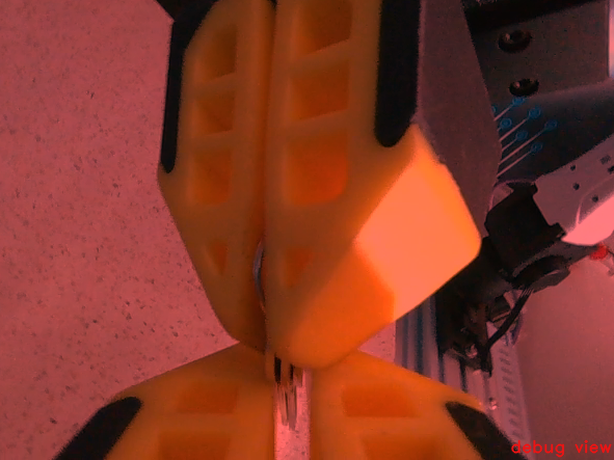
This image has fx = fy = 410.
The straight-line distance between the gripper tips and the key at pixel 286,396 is 2.4 centimetres.
